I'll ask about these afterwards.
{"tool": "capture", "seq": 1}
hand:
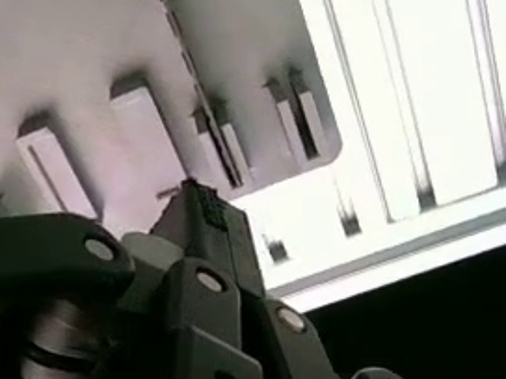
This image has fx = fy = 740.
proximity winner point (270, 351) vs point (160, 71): point (270, 351)
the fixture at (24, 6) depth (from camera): 31.0 cm
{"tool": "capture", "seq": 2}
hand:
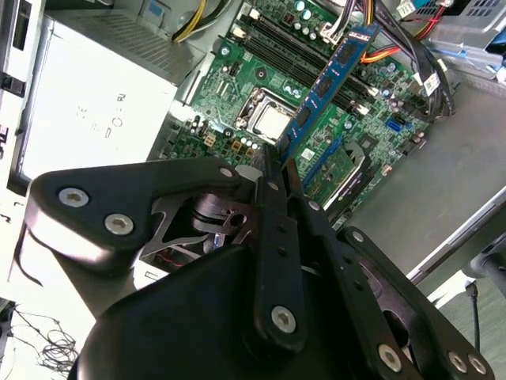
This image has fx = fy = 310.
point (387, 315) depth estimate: 10.6 cm
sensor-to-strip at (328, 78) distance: 15.5 cm
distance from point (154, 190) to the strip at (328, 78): 10.8 cm
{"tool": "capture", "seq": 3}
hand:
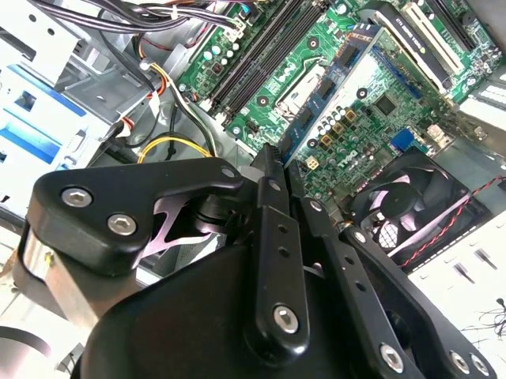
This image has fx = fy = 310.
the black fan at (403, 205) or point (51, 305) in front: point (51, 305)
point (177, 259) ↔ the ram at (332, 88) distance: 20.3 cm
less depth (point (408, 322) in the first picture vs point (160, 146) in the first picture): point (160, 146) in the first picture
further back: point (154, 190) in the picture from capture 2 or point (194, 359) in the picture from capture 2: point (154, 190) in the picture from capture 2
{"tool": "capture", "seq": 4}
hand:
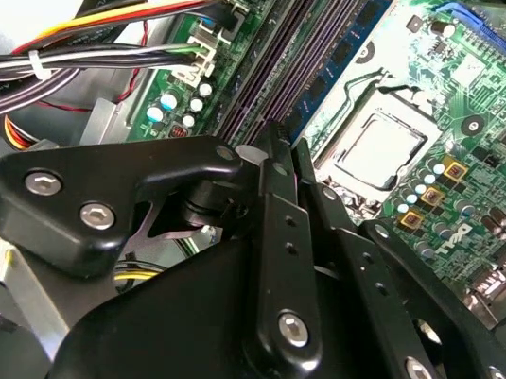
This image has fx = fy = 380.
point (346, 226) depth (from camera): 11.7 cm
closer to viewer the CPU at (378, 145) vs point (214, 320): point (214, 320)
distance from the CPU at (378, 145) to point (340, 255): 11.2 cm
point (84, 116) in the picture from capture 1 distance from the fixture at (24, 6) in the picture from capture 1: 5.3 cm
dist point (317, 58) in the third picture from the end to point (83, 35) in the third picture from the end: 21.3 cm
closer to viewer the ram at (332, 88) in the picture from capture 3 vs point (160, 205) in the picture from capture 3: point (160, 205) in the picture from capture 3
